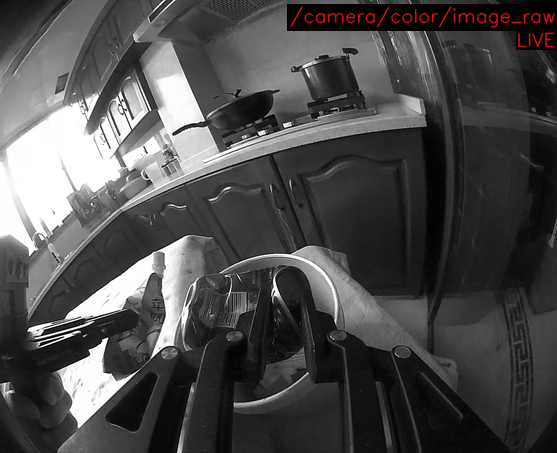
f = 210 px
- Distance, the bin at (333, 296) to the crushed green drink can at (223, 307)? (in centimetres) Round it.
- 12 cm
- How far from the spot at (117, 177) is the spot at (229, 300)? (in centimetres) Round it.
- 224 cm
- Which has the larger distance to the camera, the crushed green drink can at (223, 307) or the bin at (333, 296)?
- the bin
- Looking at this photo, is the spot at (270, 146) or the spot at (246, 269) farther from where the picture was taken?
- the spot at (270, 146)
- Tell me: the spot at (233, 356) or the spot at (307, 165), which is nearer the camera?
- the spot at (233, 356)
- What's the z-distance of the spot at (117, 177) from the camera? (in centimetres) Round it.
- 157 cm
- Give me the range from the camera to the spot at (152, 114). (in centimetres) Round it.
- 105 cm
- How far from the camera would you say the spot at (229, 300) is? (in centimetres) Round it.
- 13 cm
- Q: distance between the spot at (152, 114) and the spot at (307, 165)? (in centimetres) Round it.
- 118 cm
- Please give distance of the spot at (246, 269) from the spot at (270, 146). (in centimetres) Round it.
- 44 cm
